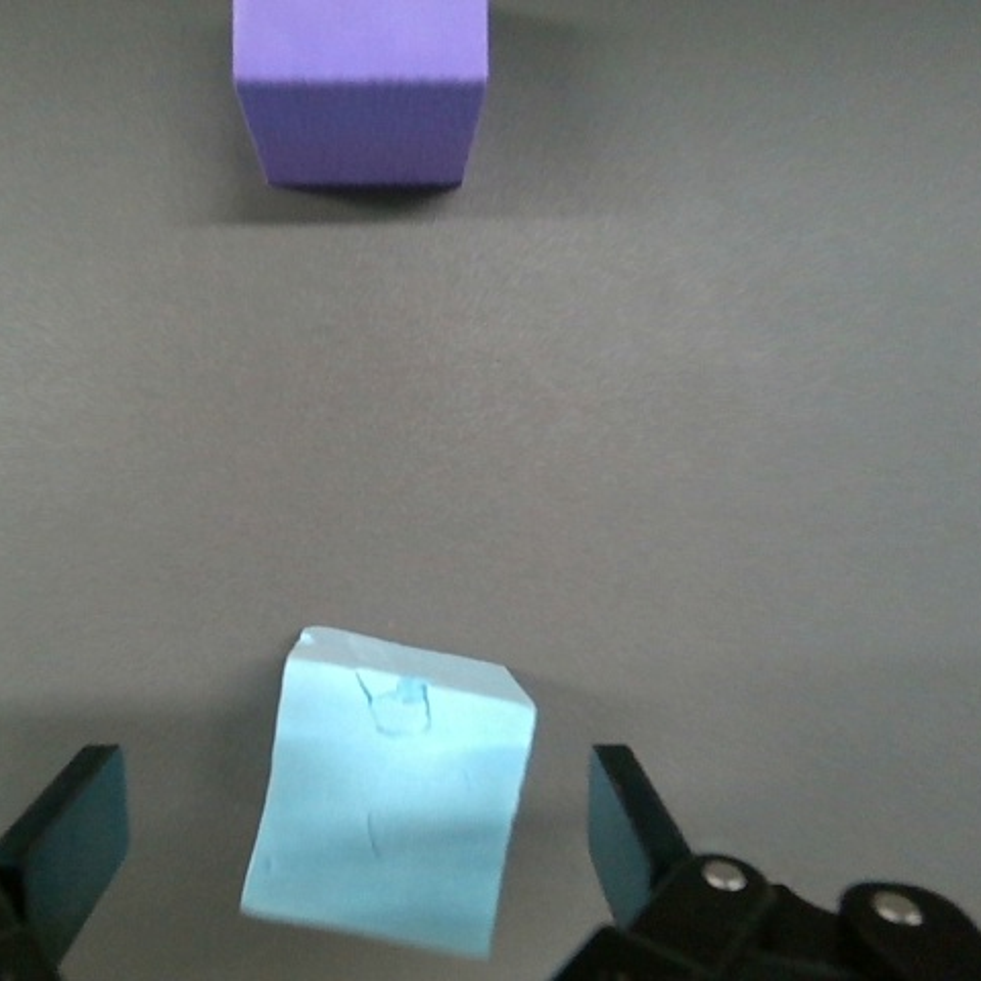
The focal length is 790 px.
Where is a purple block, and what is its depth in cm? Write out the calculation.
Position in the image: (360, 92)
Opposite edges: (238, 95), (485, 95)
Apparent size = 485 − 238 = 247 px
True size ≈ 6.1 cm
Distance from the camera = focal length × true size / apparent size = 790 × 6.1 / 247 = 19.5 cm
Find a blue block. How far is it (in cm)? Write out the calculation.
Position in the image: (389, 820)
Opposite edges: (271, 769), (516, 815)
Apparent size = √((516 − 271)² + (815 − 769)²) = 249 px
True size ≈ 5.7 cm
Distance from the camera = focal length × true size / apparent size = 790 × 5.7 / 249 = 18.1 cm
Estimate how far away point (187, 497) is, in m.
0.243
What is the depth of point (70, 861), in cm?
12.6
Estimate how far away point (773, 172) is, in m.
0.251
